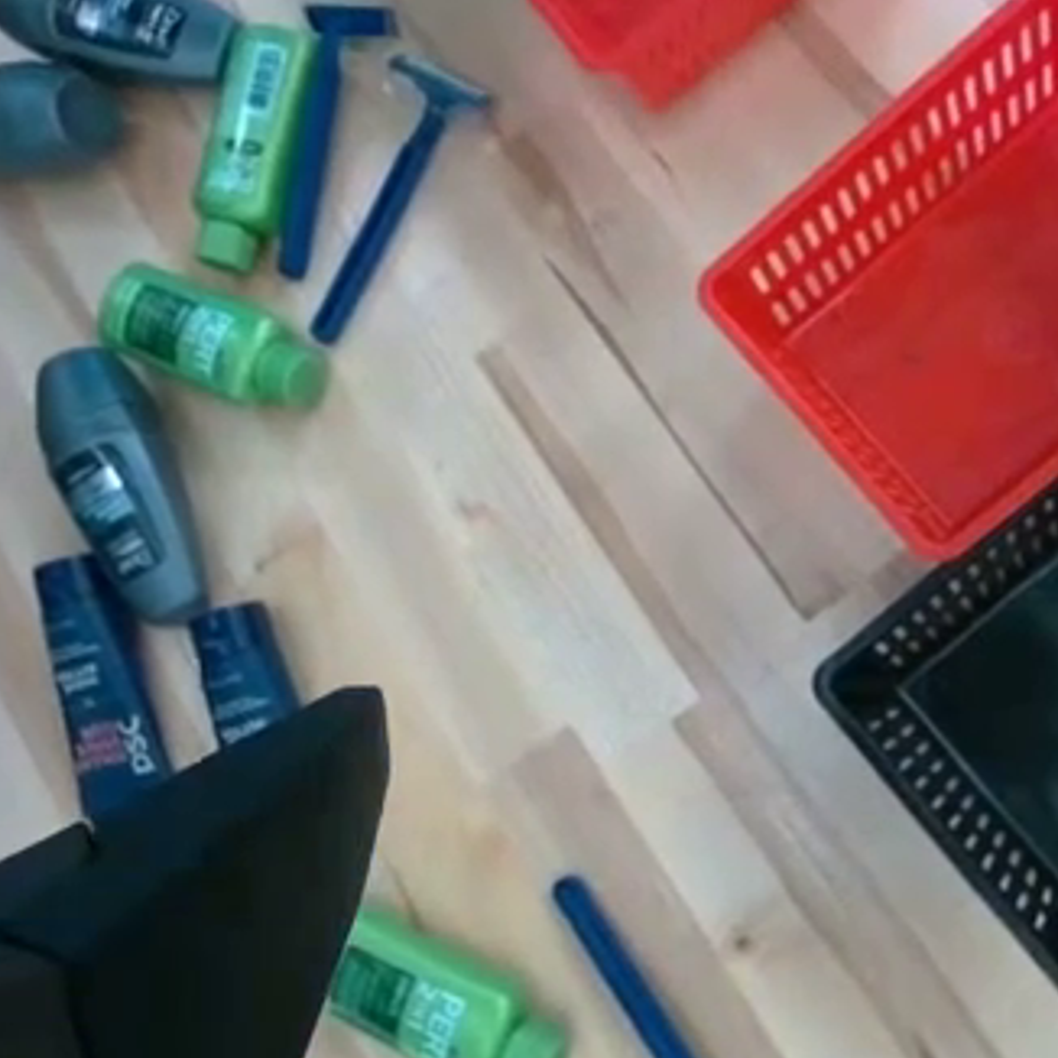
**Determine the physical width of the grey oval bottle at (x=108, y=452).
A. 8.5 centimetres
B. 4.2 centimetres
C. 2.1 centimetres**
B. 4.2 centimetres

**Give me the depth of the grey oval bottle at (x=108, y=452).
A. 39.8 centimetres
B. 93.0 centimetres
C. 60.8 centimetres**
A. 39.8 centimetres

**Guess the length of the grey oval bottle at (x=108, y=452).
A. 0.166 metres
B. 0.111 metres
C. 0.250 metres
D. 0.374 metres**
B. 0.111 metres

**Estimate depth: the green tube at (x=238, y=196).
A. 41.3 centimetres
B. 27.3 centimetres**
A. 41.3 centimetres

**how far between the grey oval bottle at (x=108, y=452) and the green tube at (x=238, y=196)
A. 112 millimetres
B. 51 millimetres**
A. 112 millimetres

